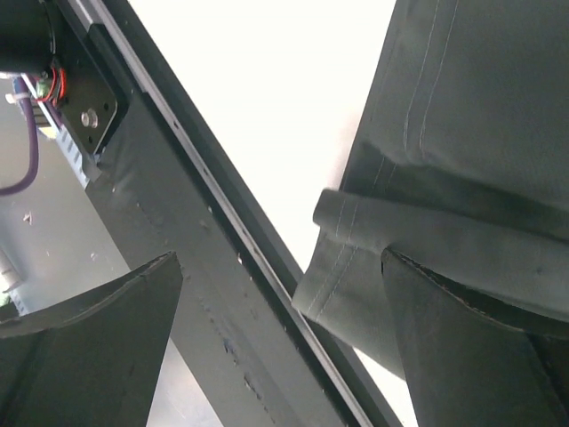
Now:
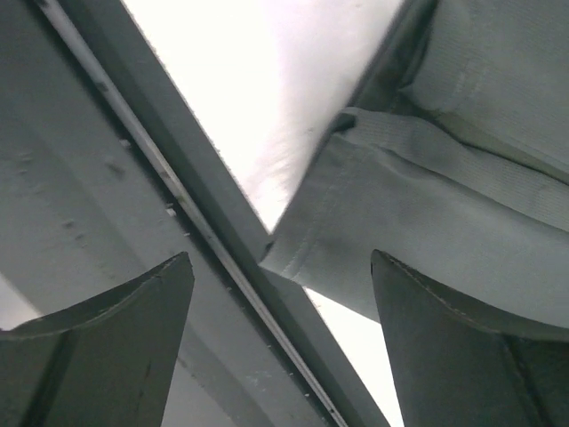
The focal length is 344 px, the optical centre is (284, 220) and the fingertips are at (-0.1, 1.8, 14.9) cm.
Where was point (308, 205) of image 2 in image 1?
[327, 256]
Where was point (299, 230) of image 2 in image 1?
[319, 278]
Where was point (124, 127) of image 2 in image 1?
[214, 198]
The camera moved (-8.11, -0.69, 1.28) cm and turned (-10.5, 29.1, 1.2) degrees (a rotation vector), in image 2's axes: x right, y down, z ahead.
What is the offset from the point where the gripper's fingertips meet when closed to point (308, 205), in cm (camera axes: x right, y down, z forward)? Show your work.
Match in image 1: (327, 256)
Lens distortion: small
Without the rotation = (327, 256) rotated by (10.5, -29.1, -1.2) degrees = (145, 193)
Parallax in x = 145 - 308 = -163 px
Pixels from centre = 145 - 284 = -139 px
Depth = (focal length × move right - pixels from centre × move ahead) / parallax = (344 × (-8.11) - (-139) × 1.28) / (-163) = (-2789.84 - (-177.92)) / (-163) = -2611.92 / (-163) = 16.0 cm
Right of the camera = (x - centre x) × depth / focal length = (308 - 284) × 16.0 / 344 = 1.1 cm
Down from the camera = (y - centre y) × depth / focal length = (205 - 220) × 16.0 / 344 = -0.7 cm
From the fingertips = (right, down, depth) - fingertips = (1.1, -0.7, 16.0) - (-0.1, 1.8, 14.9) = (1.2, -2.5, 1.1) cm
Would closing now pinch that exact spot? no
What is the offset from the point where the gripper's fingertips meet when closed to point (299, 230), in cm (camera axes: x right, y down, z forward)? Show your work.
Match in image 1: (319, 278)
Lens distortion: small
Without the rotation = (319, 278) rotated by (10.5, -29.1, -1.2) degrees = (137, 216)
Parallax in x = 137 - 299 = -162 px
Pixels from centre = 137 - 284 = -147 px
Depth = (focal length × move right - pixels from centre × move ahead) / parallax = (344 × (-8.11) - (-147) × 1.28) / (-162) = (-2789.84 - (-188.16)) / (-162) = -2601.68 / (-162) = 16.1 cm
Right of the camera = (x - centre x) × depth / focal length = (299 - 284) × 16.1 / 344 = 0.7 cm
Down from the camera = (y - centre y) × depth / focal length = (230 - 220) × 16.1 / 344 = 0.5 cm
From the fingertips = (right, down, depth) - fingertips = (0.7, 0.5, 16.1) - (-0.1, 1.8, 14.9) = (0.8, -1.3, 1.2) cm
Would closing now pinch that exact spot? no
